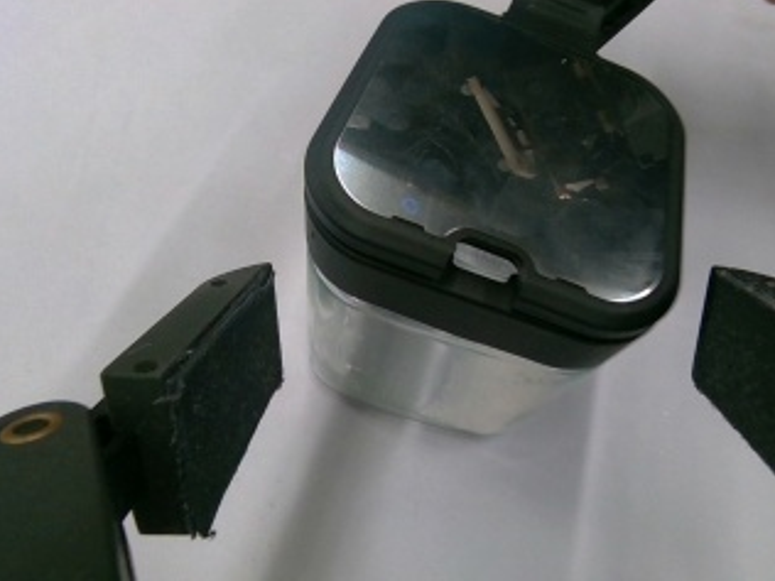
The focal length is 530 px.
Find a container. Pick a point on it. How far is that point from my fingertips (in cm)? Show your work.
Where the fingertips would meet: pixel (481, 296), depth ~ 11.2 cm
Container: pixel (494, 163), depth ~ 10.5 cm
Forward = object depth - fingertip depth = 10.5 - 11.2 = -0.7 cm
Right of the fingertips ~ 0.2 cm
Down from the fingertips ~ -2.7 cm
Distance = sqrt(forward**2 + right**2 + down**2) = sqrt((-0.7)**2 + 0.2**2 + (-2.7)**2) = 2.8 cm
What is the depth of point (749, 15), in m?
0.310
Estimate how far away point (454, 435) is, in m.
0.165
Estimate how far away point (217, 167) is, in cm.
19.4
